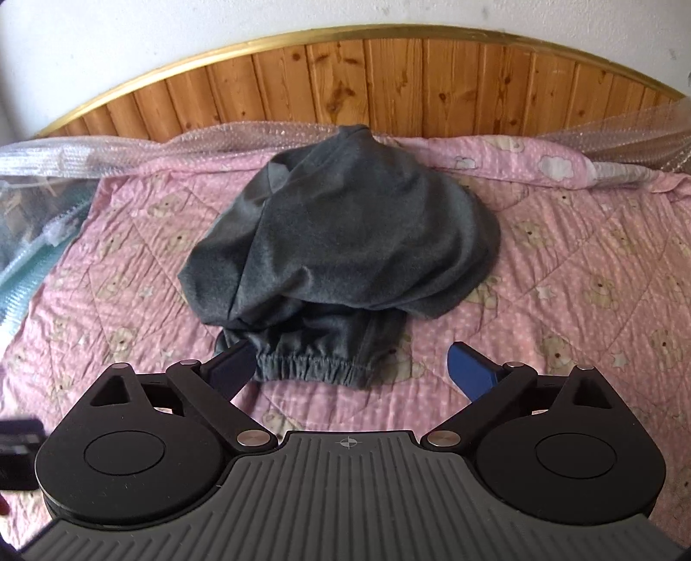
[INFO] distance from camera to the surface at (127, 258): 0.45 meters
[INFO] direct distance the wooden headboard at pixel (389, 82)–the grey garment at pixel (346, 233): 0.32 meters
[INFO] camera-to-grey garment at pixel (346, 233) distance: 0.32 meters
[INFO] the wooden headboard at pixel (389, 82) distance to camera: 0.47 meters
[INFO] nearer the camera, the surface at (409, 411) or the surface at (345, 56): The surface at (409, 411)
[INFO] front-most of the surface at (333, 174), the surface at (166, 138): The surface at (333, 174)
[INFO] the surface at (525, 103) camera distance: 0.46 meters
[INFO] distance between the surface at (333, 174) and the surface at (127, 258): 0.37 meters
